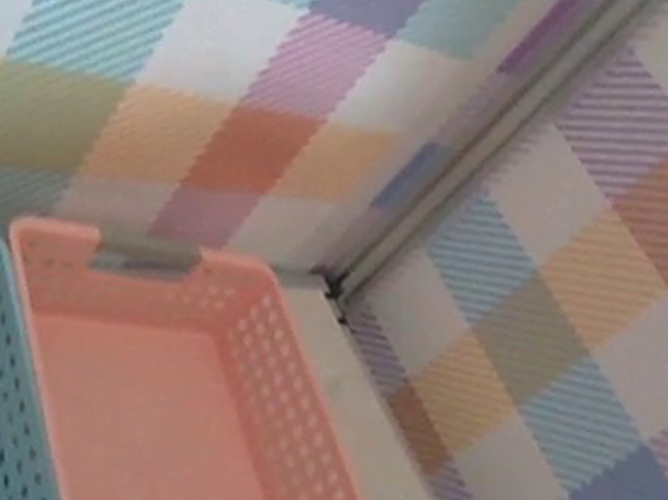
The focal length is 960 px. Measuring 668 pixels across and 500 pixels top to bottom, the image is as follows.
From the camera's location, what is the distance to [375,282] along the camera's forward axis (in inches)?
37.34

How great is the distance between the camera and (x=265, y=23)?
63.7 cm

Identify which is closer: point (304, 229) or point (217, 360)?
point (217, 360)

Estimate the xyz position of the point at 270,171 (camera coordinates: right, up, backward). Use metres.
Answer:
(-0.050, 0.062, -0.772)

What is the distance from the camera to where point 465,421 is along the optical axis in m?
0.870

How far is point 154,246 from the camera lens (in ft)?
2.169

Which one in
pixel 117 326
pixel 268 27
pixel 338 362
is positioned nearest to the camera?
pixel 268 27

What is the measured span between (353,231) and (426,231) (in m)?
0.069

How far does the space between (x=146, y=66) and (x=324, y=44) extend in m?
0.129

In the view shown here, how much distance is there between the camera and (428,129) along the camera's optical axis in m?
0.829

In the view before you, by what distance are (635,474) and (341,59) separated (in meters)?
0.399

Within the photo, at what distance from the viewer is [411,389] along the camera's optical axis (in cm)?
91.5

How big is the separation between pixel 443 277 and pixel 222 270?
0.269 metres

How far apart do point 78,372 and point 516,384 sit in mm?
382

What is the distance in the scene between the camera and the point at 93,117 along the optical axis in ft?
2.094

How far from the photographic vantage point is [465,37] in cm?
74.5

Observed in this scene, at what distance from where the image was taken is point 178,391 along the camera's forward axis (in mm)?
698

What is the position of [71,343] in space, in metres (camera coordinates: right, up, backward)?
(-0.182, -0.066, -0.668)

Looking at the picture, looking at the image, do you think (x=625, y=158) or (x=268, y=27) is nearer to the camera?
(x=268, y=27)

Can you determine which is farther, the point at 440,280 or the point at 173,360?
the point at 440,280

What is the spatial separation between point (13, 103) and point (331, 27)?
217 millimetres

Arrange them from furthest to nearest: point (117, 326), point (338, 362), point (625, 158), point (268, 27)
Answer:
1. point (338, 362)
2. point (625, 158)
3. point (117, 326)
4. point (268, 27)

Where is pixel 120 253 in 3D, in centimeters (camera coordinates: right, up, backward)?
(-14.4, -0.3, -65.2)
